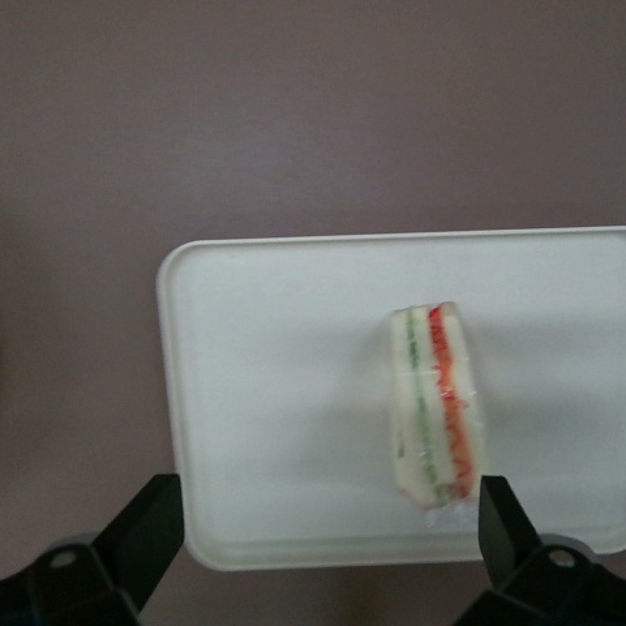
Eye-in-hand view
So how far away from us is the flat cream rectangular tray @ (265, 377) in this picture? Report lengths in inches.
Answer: 15.4
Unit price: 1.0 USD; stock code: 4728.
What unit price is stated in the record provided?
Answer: 1.0 USD
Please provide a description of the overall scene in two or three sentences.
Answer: A pale rectangular tray with rounded corners rests on a plain brownish-grey surface, extending beyond the right edge of the view. On it lies a wrapped sandwich with green and red layers between pale ones. Two dark gripper jaws are visible along the lower edge of the photograph.
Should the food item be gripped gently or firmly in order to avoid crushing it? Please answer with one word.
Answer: Gently
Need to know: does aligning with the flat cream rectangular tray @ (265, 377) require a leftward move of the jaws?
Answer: yes
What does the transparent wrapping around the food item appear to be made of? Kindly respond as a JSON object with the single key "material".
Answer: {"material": "plastic"}
